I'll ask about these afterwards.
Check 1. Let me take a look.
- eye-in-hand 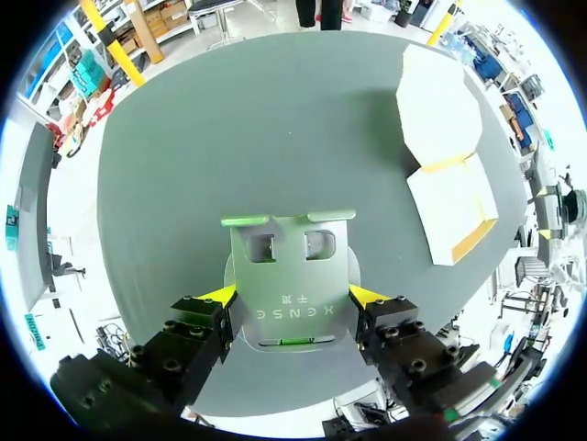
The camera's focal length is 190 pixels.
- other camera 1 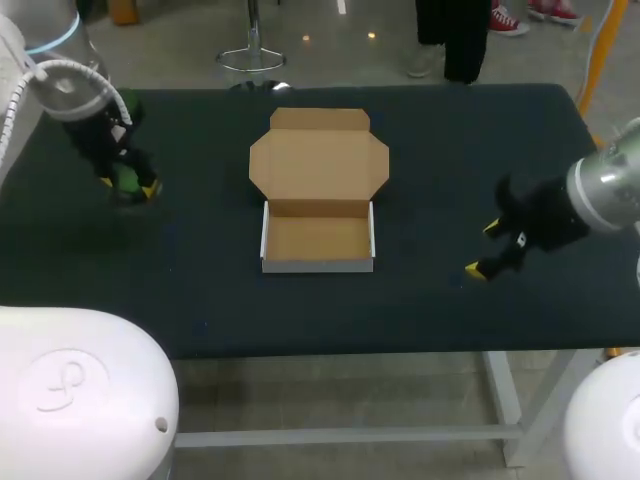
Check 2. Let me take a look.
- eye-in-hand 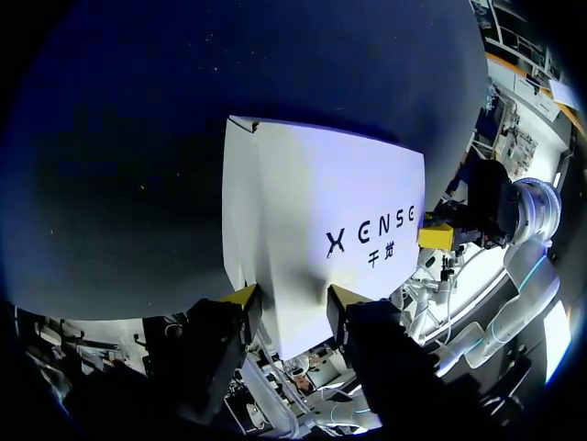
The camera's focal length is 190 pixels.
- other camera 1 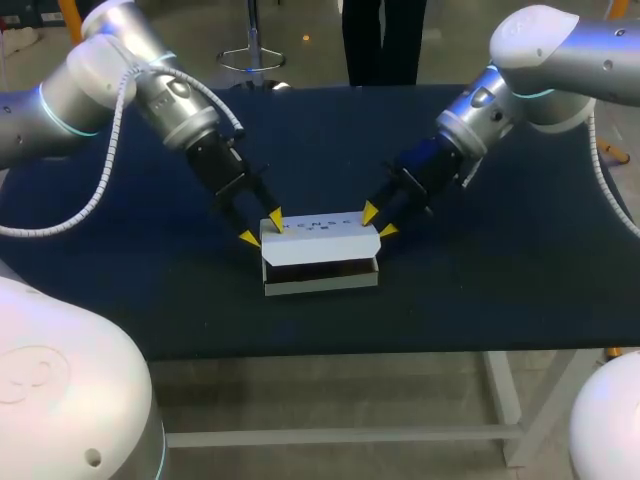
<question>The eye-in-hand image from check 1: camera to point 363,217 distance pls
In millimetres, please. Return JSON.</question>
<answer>{"value_mm": 242}</answer>
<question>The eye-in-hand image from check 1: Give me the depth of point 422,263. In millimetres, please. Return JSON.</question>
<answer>{"value_mm": 238}</answer>
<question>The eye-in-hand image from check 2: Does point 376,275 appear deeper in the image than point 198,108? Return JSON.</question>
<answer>{"value": true}</answer>
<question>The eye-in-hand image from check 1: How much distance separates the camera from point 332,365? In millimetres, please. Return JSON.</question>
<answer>{"value_mm": 211}</answer>
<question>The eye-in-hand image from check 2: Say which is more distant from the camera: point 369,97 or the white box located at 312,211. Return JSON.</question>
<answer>{"value": "point 369,97"}</answer>
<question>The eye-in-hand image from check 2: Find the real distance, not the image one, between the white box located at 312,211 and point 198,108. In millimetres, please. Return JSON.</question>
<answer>{"value_mm": 90}</answer>
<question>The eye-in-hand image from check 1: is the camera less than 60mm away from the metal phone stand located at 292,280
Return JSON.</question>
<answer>{"value": false}</answer>
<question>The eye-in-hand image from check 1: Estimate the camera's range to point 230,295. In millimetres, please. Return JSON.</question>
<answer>{"value_mm": 87}</answer>
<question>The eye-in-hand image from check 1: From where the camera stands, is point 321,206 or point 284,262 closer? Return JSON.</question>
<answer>{"value": "point 284,262"}</answer>
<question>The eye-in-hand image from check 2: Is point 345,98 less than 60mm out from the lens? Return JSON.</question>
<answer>{"value": false}</answer>
